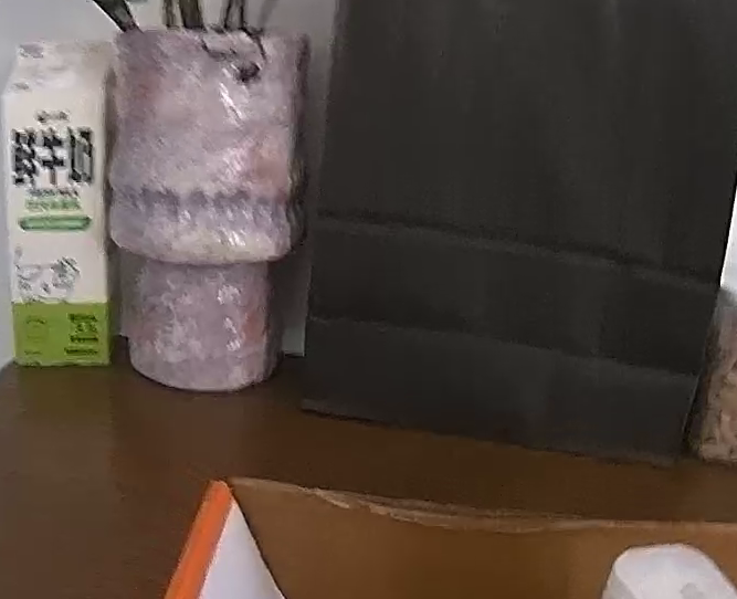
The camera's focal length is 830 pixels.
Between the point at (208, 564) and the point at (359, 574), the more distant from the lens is the point at (359, 574).
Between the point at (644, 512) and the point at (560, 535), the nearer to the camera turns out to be the point at (560, 535).
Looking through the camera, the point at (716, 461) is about 20.8 inches away.
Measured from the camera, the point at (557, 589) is 12.7 inches away.
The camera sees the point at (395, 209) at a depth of 19.9 inches.
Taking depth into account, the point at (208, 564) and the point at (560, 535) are 5.5 inches apart.
